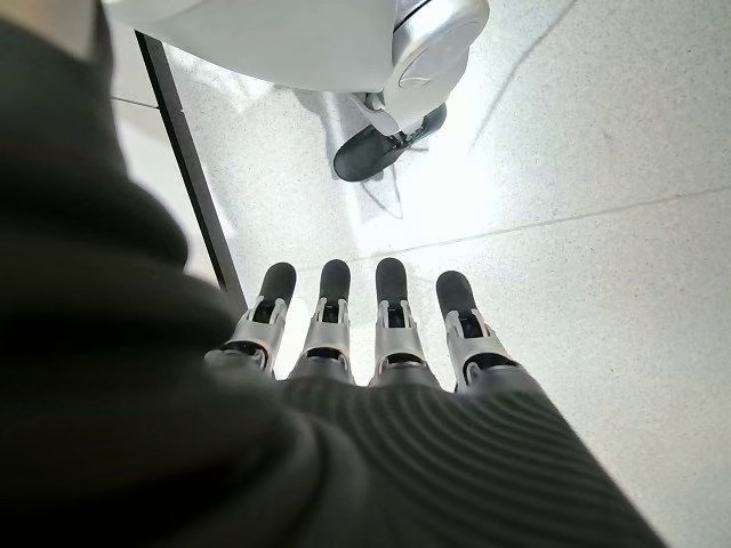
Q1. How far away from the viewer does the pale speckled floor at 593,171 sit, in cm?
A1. around 47.5 centimetres

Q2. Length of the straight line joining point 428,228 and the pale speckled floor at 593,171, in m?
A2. around 0.234 metres

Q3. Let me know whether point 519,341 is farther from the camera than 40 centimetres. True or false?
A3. true

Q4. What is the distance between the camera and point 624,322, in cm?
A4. around 52.1 centimetres

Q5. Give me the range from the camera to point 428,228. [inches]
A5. around 21.3 inches

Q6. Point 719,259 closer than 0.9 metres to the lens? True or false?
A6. true

